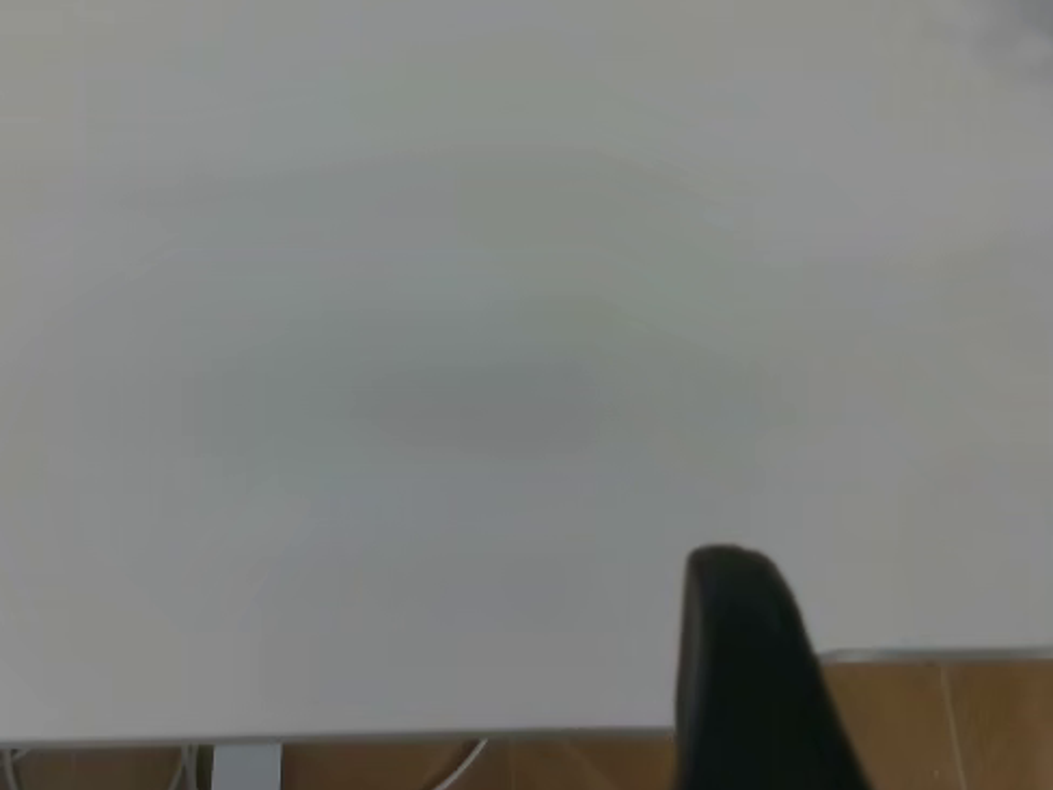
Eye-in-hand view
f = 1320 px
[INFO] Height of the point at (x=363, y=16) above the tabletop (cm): 0.0
